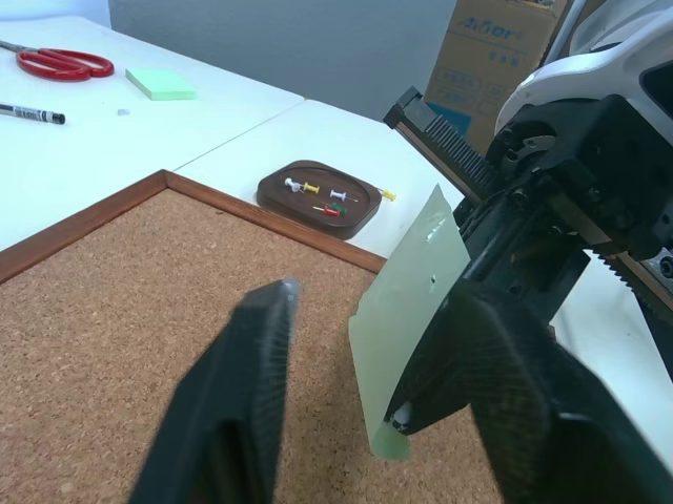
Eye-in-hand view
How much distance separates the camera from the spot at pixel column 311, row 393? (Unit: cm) 18.6
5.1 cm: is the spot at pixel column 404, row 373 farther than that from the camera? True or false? True
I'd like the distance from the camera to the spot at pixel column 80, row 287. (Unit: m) 0.205
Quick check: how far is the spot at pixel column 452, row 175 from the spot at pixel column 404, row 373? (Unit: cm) 6.7
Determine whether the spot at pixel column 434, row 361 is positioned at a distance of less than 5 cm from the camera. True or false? False
